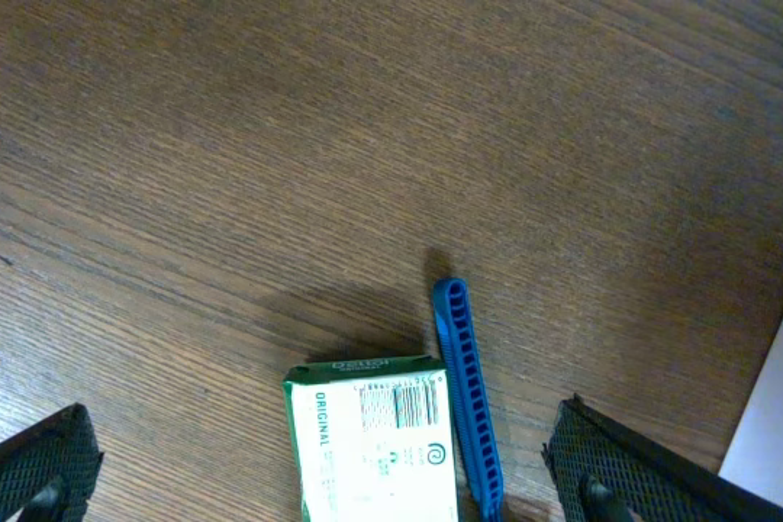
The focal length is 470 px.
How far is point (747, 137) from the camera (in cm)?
18.3
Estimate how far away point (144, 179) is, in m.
0.182
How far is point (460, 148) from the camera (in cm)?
18.3
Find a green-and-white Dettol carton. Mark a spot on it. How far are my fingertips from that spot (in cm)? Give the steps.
Where the fingertips would meet: at (323, 428), depth ≈ 9.5 cm
Green-and-white Dettol carton: at (370, 421), depth ≈ 15.5 cm
Ahead = object depth − fingertip depth = 15.5 − 9.5 = 6.0 cm
Right of the fingertips ≈ 1.5 cm
Down from the fingertips ≈ 1.9 cm
Straight-line distance = √(ahead² + right² + down²) = √(6.0² + 1.5² + 1.9²) = 6.5 cm
